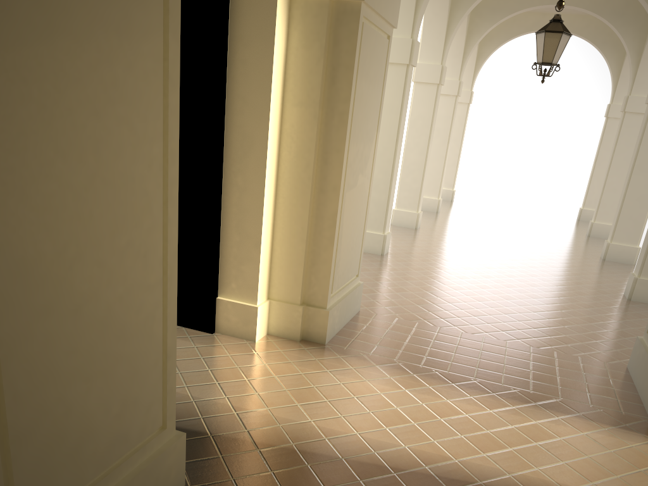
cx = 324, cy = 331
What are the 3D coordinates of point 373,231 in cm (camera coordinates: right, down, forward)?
(100, -203, 1132)

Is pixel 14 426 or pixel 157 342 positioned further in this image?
pixel 157 342

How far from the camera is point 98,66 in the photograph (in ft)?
7.79

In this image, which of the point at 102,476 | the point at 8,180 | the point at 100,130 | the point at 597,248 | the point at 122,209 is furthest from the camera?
the point at 597,248

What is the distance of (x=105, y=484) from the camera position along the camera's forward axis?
121 inches

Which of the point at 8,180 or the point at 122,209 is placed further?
the point at 122,209

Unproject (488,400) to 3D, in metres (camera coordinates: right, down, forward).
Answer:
(1.68, 0.70, 5.64)

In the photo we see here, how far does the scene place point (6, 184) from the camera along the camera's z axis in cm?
207

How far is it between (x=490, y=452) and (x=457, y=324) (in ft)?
10.8

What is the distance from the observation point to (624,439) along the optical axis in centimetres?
518

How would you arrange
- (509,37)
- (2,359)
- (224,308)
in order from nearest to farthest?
(2,359), (224,308), (509,37)

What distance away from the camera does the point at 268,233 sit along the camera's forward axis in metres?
6.18

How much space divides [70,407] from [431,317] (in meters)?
5.96

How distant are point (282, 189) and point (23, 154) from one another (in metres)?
4.13

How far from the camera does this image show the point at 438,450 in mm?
4656

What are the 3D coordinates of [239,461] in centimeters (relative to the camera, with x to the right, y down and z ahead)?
(-64, 99, 421)

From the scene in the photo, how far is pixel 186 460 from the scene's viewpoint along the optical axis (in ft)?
13.6

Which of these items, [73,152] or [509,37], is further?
[509,37]

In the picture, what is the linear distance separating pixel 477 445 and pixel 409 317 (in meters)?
3.25

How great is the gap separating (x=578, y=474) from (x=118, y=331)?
12.3ft

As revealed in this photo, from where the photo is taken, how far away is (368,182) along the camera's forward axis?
704 centimetres

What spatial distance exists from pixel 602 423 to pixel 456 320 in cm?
285

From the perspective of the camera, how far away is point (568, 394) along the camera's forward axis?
5.98 metres
